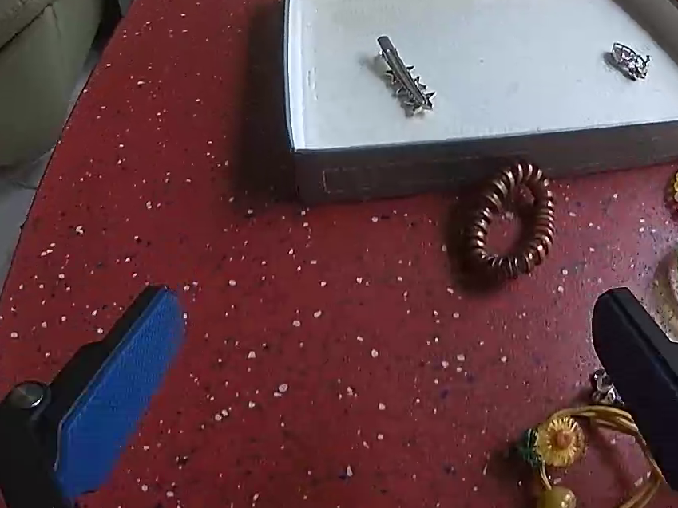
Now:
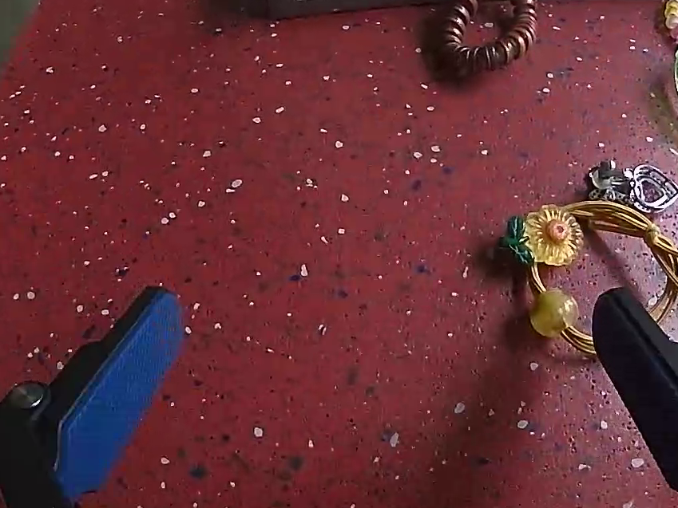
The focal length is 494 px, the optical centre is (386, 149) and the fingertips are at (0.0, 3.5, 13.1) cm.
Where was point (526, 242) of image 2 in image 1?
[537, 450]
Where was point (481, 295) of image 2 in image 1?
[497, 491]
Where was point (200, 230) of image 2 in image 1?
[252, 429]
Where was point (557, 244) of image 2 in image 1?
[562, 449]
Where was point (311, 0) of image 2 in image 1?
[341, 192]
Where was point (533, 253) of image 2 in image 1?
[542, 458]
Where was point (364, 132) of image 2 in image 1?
[396, 341]
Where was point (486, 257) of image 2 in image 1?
[503, 457]
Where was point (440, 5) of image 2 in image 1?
[464, 193]
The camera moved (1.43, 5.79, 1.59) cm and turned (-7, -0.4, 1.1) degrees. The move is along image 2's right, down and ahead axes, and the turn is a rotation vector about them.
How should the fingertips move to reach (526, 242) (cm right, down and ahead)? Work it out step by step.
In image 1: (537, 450)
Lens distortion: too large to triangulate
Estimated depth: about 13.8 cm
Right of the camera: about 4.1 cm
Down from the camera: about 2.7 cm
From the fingertips = (right, down, depth) - fingertips = (4.1, 2.7, 13.8) - (0.0, 3.5, 13.1) = (4.1, -0.8, 0.7) cm
Is that point where the fingertips would close? maybe
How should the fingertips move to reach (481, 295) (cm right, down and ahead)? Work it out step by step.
In image 1: (497, 491)
Lens distortion: too large to triangulate
Estimated depth: about 13.7 cm
Right of the camera: about 2.7 cm
Down from the camera: about 4.3 cm
From the fingertips = (right, down, depth) - fingertips = (2.7, 4.3, 13.7) - (0.0, 3.5, 13.1) = (2.7, 0.8, 0.6) cm
Is that point where the fingertips would close? maybe
